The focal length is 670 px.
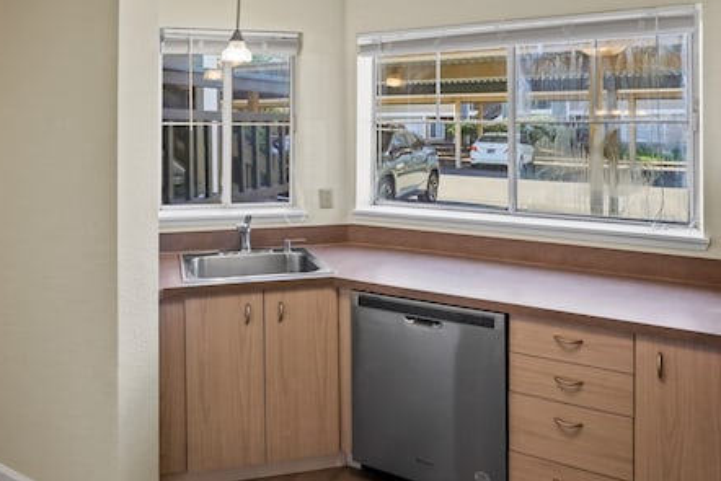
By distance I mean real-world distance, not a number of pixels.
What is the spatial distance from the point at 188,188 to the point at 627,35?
2.16m

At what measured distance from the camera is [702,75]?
279cm

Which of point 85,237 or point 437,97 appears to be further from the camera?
point 437,97

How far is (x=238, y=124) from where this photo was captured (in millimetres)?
3463

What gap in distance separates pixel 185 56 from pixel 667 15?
219cm

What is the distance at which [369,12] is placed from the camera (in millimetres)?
3456

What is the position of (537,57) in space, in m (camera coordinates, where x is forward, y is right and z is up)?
(3.21, 0.82, 0.86)

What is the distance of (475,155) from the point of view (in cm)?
343

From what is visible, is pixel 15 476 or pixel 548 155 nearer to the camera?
pixel 15 476

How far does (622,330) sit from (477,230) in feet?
3.66

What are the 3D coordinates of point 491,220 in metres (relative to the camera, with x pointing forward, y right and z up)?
(3.29, 0.63, 0.10)

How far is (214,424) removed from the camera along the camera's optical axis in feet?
8.97

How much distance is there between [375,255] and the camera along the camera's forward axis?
3.34 m

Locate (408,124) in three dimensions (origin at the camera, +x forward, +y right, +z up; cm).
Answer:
(357, 25, 61)

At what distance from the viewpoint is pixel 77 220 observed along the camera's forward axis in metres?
2.41

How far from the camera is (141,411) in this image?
247 centimetres

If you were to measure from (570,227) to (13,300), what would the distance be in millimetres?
2419

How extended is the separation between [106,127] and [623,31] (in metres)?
2.17

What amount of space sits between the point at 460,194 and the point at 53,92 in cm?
200

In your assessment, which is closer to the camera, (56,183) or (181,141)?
(56,183)

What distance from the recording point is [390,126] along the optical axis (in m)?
3.61
